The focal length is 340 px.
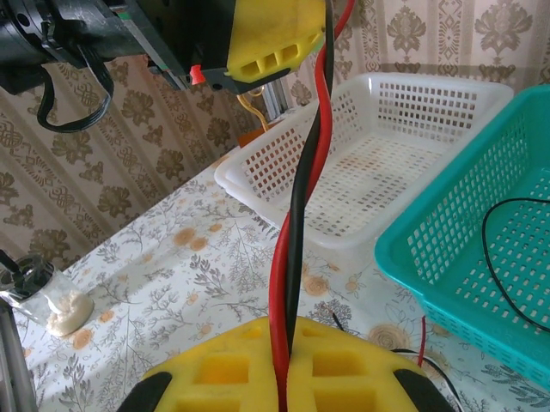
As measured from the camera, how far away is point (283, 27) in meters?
0.178

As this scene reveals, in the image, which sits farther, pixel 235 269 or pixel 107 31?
pixel 235 269

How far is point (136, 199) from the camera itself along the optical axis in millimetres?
720

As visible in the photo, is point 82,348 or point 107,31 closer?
point 107,31

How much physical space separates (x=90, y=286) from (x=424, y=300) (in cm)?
50.2

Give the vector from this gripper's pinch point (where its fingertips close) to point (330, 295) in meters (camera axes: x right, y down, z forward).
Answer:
(0.061, 0.071, 0.303)

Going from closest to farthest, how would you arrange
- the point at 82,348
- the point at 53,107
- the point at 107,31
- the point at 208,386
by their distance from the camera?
1. the point at 208,386
2. the point at 107,31
3. the point at 82,348
4. the point at 53,107

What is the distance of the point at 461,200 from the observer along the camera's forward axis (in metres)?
0.356

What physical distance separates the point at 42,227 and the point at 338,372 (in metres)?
0.702

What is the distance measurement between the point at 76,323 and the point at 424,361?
0.450 metres

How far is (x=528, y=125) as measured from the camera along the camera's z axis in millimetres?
412

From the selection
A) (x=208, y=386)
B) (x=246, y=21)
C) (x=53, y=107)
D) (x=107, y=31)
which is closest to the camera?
(x=208, y=386)

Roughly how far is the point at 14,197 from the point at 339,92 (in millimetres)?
589

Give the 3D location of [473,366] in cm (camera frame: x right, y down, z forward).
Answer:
(17.5, 14.5, 29.8)

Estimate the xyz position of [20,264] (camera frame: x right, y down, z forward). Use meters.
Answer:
(-0.332, 0.076, 0.427)

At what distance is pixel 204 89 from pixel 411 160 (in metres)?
0.472

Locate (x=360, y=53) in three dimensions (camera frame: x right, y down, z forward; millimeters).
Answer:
(158, -290, 636)

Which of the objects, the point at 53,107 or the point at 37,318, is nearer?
the point at 37,318

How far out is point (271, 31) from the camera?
0.585ft

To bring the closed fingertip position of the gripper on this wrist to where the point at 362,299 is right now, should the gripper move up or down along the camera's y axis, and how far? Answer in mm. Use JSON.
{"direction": "down", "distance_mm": 71}

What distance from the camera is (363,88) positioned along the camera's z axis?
0.591 meters

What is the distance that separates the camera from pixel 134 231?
24.30 inches

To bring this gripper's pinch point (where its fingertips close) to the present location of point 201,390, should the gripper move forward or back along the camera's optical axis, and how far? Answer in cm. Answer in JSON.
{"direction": "back", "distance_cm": 3.4}

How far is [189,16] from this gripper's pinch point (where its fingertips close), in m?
0.168

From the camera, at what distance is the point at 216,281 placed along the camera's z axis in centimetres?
46.3

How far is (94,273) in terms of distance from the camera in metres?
0.555

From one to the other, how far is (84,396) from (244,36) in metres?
0.429
